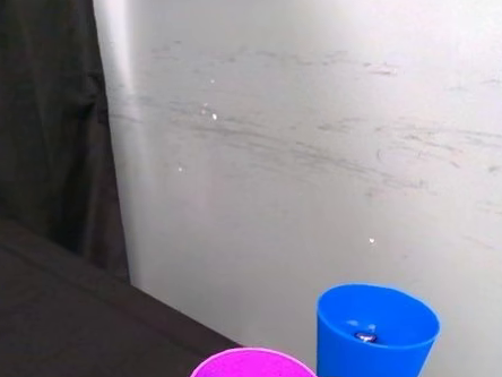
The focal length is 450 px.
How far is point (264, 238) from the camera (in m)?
0.807
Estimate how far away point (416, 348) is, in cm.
20.9
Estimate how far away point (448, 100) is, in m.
0.549
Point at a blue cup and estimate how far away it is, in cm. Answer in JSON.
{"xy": [377, 333], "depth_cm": 26.3}
